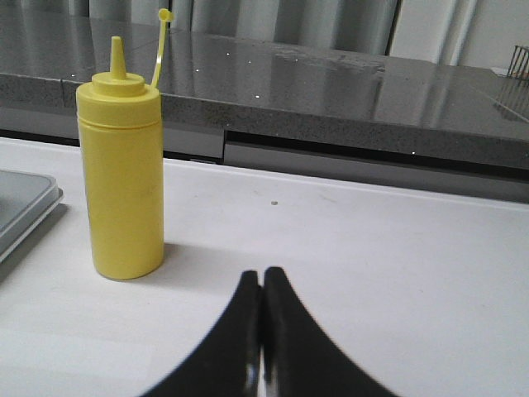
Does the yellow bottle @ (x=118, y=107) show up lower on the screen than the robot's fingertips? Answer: No.
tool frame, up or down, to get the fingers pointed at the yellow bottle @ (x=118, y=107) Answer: The gripper should go up.
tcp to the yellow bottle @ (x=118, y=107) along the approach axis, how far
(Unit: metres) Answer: 0.194 metres.
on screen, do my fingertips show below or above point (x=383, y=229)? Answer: In the shot, the fingertips are below point (x=383, y=229).
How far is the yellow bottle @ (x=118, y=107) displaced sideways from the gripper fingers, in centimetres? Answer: My estimate is 10.6 centimetres to the left.
